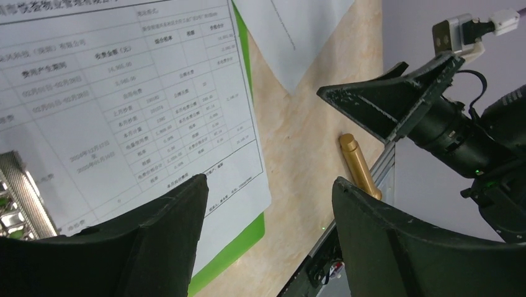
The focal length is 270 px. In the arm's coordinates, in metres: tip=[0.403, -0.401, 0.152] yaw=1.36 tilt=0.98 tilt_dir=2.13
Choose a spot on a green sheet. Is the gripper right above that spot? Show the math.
Green sheet: pixel (252, 233)
Spot straight below the gripper: (161, 145)
Gap right in the image ~ 0.117 m
Gap up in the image ~ -0.144 m
Image right, in the arm's axes = (cos(yaw), sin(yaw)) = (cos(1.36), sin(1.36)) = (0.209, 0.978)
Image up, in the arm's axes = (-sin(yaw), cos(yaw)) = (-0.978, 0.209)
Move = gap right * image right + gap up * image up = 0.117 * (0.209, 0.978) + (-0.144) * (-0.978, 0.209) = (0.165, 0.084) m
Target = tip + move = (0.403, -0.401) + (0.165, 0.084) = (0.568, -0.317) m
Length of the move = sqrt(0.165**2 + 0.084**2) = 0.185 m
Lined up (within 0.02 m)? 0.185 >= 0.02, so no
